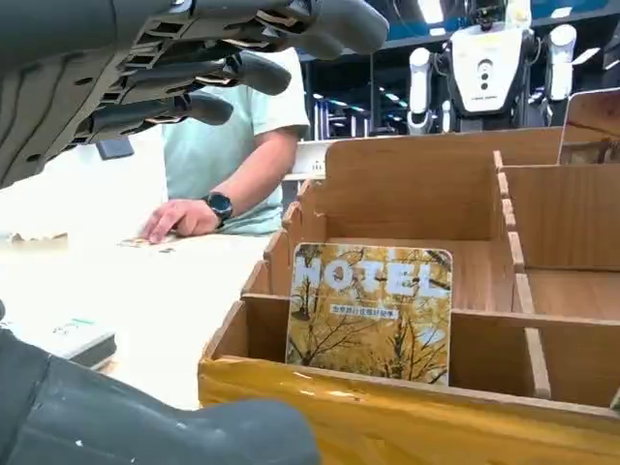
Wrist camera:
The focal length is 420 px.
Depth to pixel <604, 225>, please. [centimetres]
21 centimetres
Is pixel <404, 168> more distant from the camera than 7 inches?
yes
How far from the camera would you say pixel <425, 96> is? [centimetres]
220 centimetres
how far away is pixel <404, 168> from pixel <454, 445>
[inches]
7 inches
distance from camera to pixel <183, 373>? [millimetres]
263 millimetres
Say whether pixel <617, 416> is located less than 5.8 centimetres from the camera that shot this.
no
